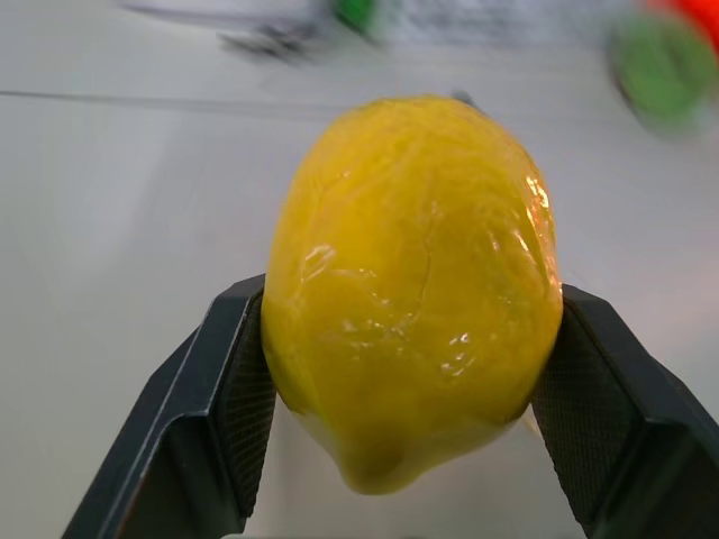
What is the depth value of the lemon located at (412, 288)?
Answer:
Approximately 6.4 centimetres
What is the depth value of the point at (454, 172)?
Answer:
Approximately 6.7 centimetres
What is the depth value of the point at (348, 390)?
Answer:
Approximately 6.3 centimetres
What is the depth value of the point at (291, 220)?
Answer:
Approximately 7.1 centimetres
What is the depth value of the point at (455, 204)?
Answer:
Approximately 6.6 centimetres
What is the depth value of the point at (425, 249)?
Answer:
Approximately 6.4 centimetres
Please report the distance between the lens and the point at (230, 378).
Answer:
Approximately 6.3 centimetres
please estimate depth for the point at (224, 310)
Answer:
Approximately 7.3 centimetres
